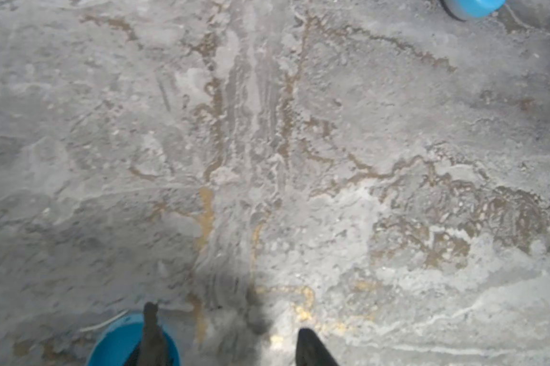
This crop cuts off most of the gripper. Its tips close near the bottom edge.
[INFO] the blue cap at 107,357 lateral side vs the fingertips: left
